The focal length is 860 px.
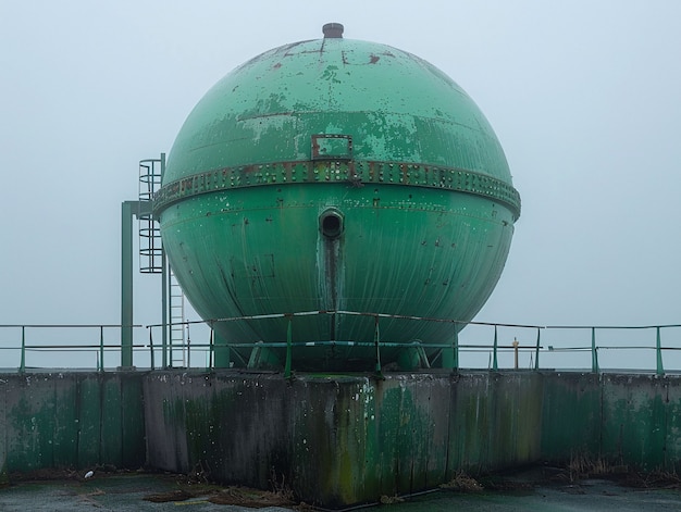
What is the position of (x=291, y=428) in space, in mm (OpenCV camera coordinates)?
(-570, 1992, 9859)

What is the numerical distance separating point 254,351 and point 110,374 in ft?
8.59

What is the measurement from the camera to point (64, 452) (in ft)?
41.9

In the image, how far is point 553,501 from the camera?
10828 mm

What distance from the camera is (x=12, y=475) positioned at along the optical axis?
40.6 feet

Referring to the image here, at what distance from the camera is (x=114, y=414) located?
13.1m

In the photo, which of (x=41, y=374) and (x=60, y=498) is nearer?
(x=60, y=498)

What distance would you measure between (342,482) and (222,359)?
4.71 m

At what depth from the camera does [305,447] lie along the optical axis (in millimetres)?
9680

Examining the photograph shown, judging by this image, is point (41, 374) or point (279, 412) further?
point (41, 374)

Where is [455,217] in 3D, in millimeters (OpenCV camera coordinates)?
(1522, -505, 11352)

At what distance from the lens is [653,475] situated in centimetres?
1256

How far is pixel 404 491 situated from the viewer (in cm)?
1028

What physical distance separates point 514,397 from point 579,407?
4.73 ft

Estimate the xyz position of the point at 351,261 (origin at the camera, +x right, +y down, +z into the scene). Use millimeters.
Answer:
(145, 69, 10883)

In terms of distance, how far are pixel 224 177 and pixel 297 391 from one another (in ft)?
10.4

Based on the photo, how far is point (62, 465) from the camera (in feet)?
41.7

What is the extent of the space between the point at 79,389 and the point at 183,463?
7.45ft

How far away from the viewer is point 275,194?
10953 mm

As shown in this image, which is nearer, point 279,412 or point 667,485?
point 279,412

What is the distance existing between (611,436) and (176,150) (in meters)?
7.89
